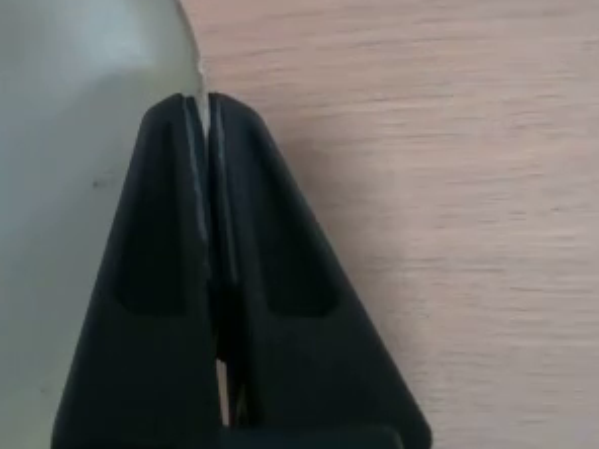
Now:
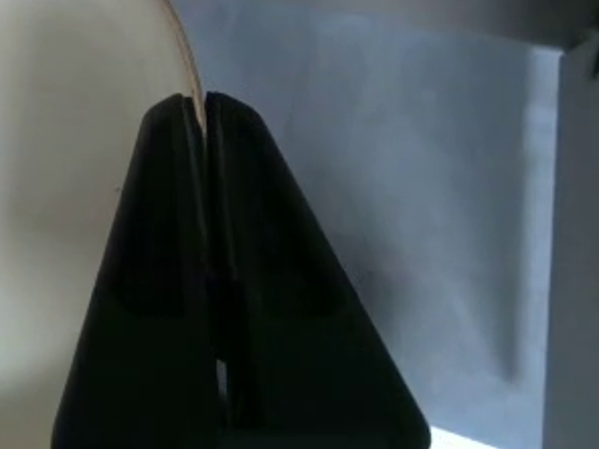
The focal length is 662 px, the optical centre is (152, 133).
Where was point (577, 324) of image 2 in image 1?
out of view
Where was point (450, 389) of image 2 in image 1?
out of view
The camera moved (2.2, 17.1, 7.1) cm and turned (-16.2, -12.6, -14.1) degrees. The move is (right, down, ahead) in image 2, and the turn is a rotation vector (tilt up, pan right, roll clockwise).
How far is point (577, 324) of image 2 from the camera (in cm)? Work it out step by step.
In image 1: out of view, so can't triangulate
Estimated depth ≈ 52.9 cm
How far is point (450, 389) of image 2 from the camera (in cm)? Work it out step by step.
In image 1: out of view, so can't triangulate
Estimated depth ≈ 72.7 cm
